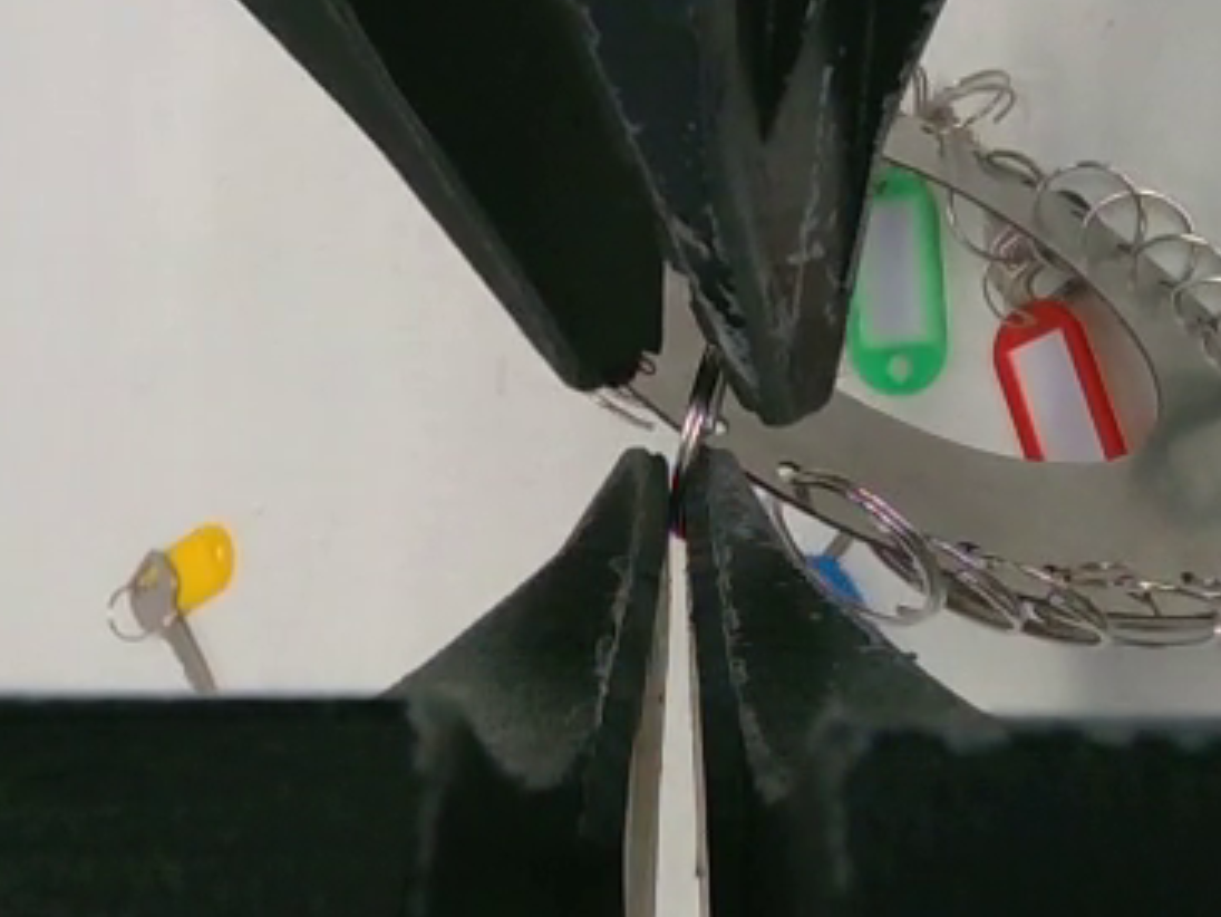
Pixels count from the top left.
Input: Once the image is turned upside down by a half-turn rotation, is the red tag seen at x=1055, y=386 on the right or left of the yellow-tagged key seen at x=199, y=560?
1) left
2) right
Output: 1
Input: If this photo were turned upside down, would the red tag seen at x=1055, y=386 show up to the left or right of the yellow-tagged key seen at x=199, y=560?
1) left
2) right
Output: 1
